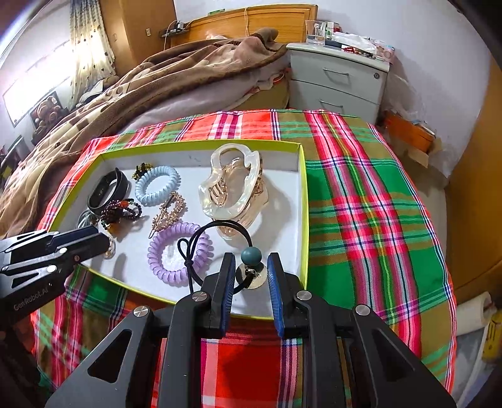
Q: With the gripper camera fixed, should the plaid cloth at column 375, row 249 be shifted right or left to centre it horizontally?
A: left
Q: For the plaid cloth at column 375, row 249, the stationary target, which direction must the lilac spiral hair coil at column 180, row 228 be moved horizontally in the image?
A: right
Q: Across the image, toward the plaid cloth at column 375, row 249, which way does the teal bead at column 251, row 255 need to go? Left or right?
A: right
